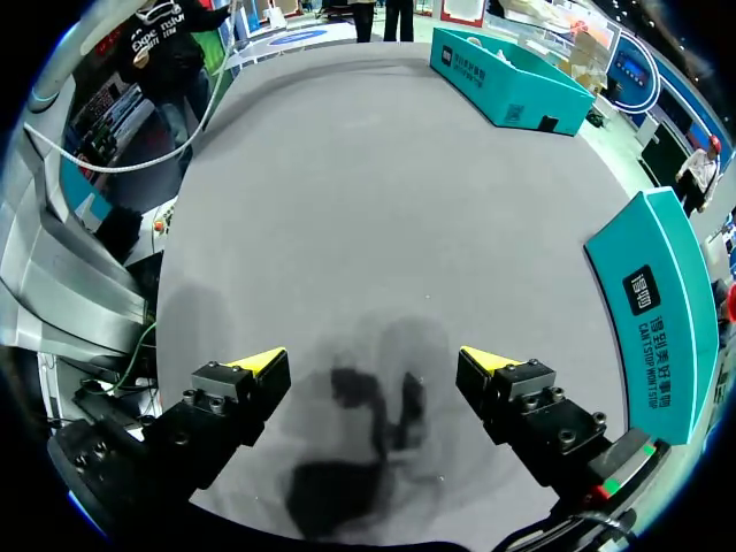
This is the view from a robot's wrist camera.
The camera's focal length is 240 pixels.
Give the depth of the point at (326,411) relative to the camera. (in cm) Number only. 19.9
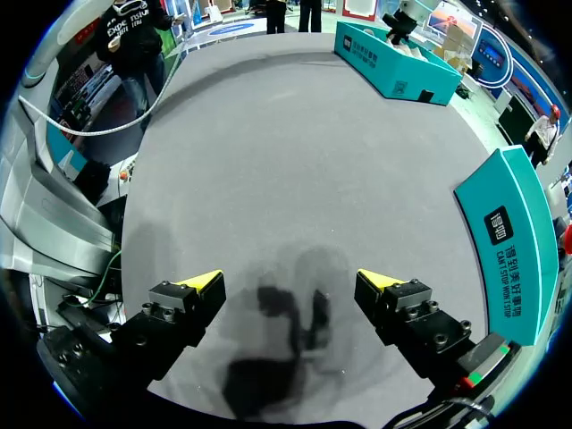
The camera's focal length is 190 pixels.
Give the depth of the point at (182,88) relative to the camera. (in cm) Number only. 44.1
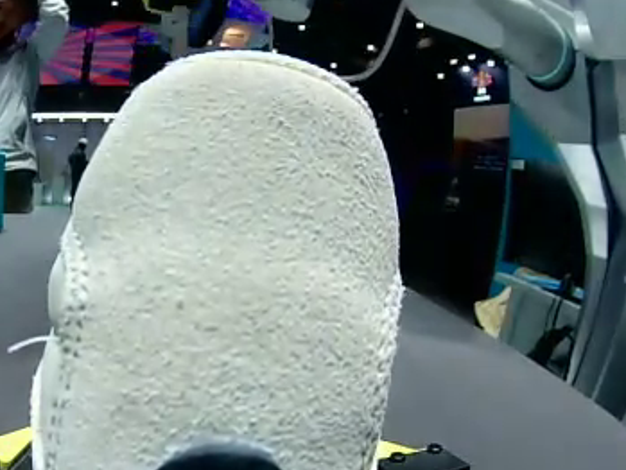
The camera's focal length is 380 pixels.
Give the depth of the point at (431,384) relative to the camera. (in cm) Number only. 23.3
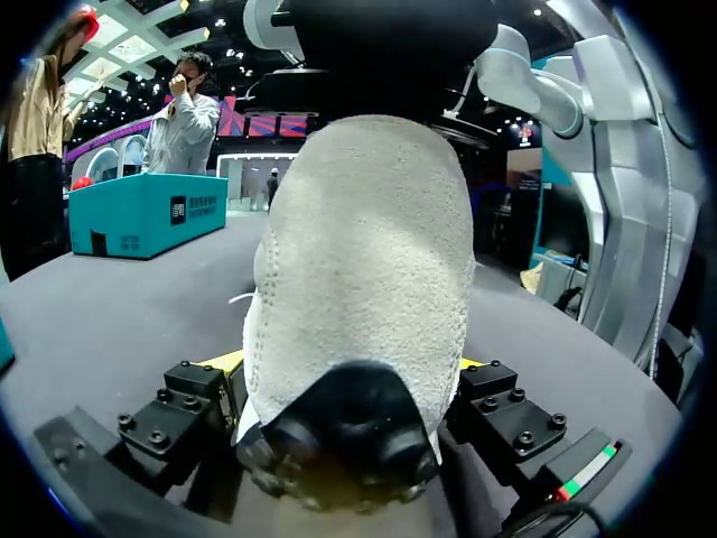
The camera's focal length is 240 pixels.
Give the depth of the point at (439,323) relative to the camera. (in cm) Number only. 6.0
